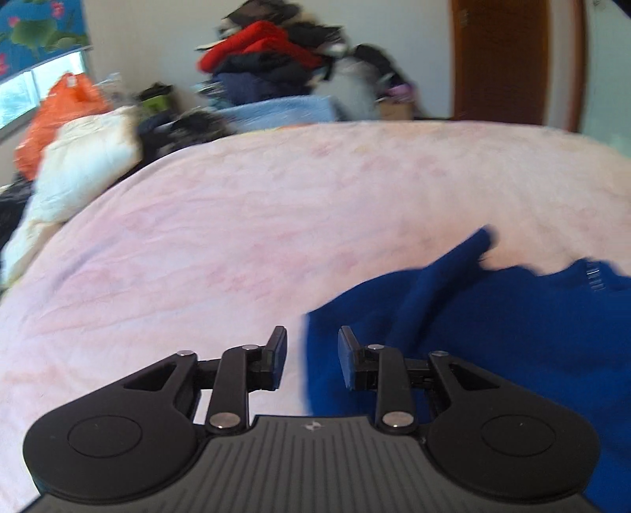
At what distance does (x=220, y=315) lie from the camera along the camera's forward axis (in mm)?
243

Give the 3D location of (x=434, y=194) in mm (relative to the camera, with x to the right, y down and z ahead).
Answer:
(150, -85, 340)

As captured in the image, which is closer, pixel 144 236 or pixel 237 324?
pixel 237 324

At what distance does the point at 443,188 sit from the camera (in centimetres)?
34.9

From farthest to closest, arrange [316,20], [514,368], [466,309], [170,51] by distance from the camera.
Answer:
[170,51] > [316,20] > [466,309] > [514,368]

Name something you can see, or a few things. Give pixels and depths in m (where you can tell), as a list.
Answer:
- cream quilt (83, 166): 0.471 m
- orange bag (59, 111)
- pink bed cover (237, 221): 0.341 m
- dark blue knit garment (493, 316): 0.189 m

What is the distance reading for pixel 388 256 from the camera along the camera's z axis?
0.273m

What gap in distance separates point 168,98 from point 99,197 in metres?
2.113

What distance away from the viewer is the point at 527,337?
0.561 feet

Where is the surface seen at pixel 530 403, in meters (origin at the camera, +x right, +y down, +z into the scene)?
(0.057, 0.037, 0.055)

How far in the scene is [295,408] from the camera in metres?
0.179

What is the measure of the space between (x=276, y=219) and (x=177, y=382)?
0.276 meters

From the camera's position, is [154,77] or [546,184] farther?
[154,77]

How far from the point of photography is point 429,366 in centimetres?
8.8

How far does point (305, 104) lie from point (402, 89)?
1.279 m

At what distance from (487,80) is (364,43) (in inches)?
38.83

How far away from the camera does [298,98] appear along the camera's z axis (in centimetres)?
76.5

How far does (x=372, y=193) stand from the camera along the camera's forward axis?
1.159ft
